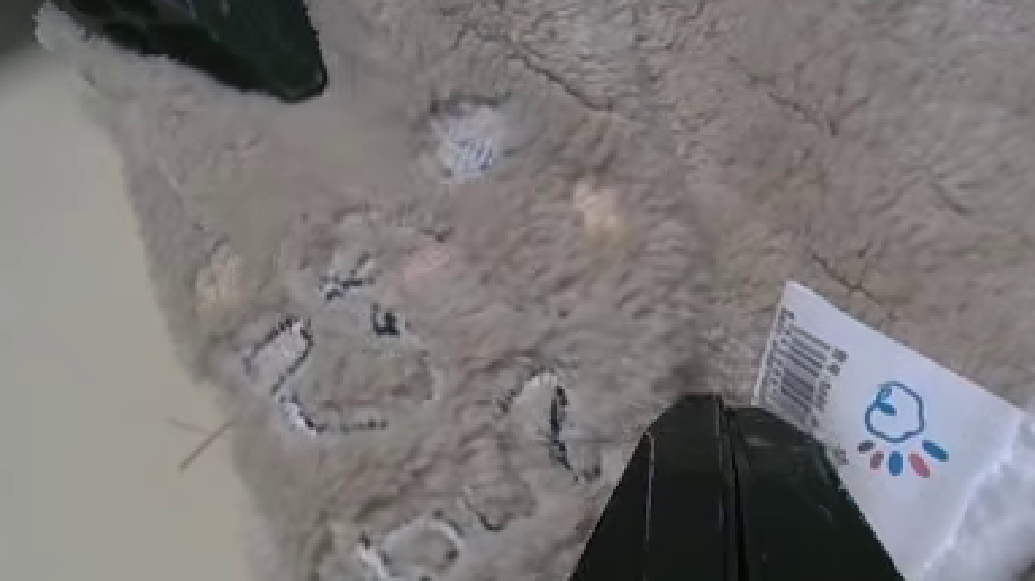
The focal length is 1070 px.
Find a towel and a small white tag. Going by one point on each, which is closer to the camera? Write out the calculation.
Towel: at (714, 6), depth ≈ 14.4 cm
Small white tag: at (906, 425), depth ≈ 11.0 cm
Compare the depths: 11.0 < 14.4
Closer to the camera: small white tag
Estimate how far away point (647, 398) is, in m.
0.121
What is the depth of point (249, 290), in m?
0.132
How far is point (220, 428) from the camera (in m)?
0.134
